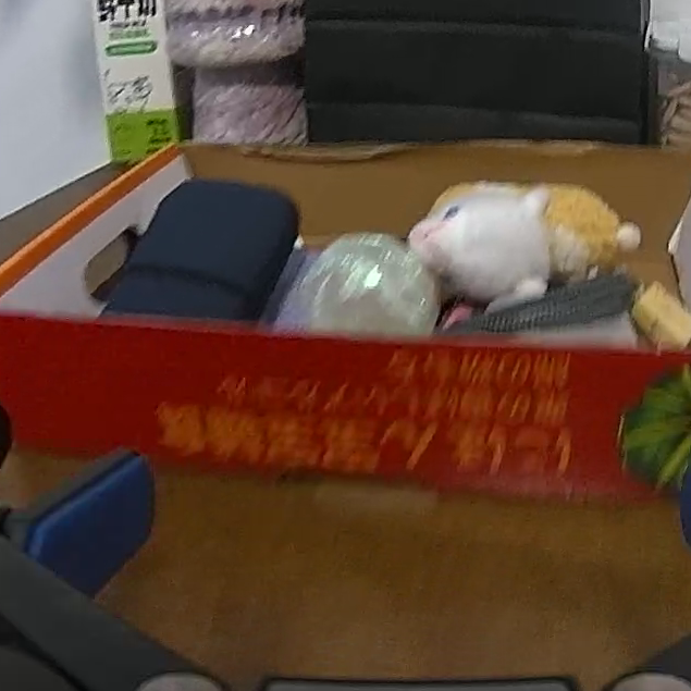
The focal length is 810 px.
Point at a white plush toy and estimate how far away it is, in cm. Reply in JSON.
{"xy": [488, 249], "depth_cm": 34.6}
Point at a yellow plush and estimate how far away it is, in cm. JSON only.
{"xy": [584, 234], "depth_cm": 40.8}
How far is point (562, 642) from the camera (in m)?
0.23
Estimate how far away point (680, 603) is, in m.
0.24
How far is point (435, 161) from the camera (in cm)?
46.9
